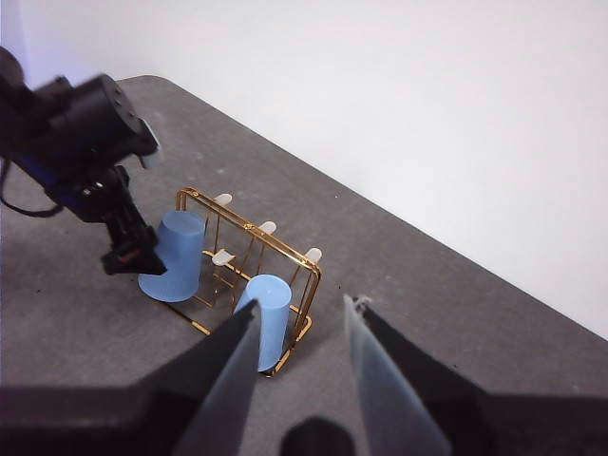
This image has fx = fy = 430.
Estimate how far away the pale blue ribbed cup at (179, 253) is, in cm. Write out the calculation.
Real size ≈ 12.3 cm
Opposite edges: (161, 301), (196, 213)
Size in pixels = √((196 - 161)² + (301 - 213)²) = 95 px
Depth = focal length × real size / size in pixels = 430 × 12.3 / 95 = 55.7 cm
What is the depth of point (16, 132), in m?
0.375
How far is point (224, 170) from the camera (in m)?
0.900
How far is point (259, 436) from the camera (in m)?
0.531
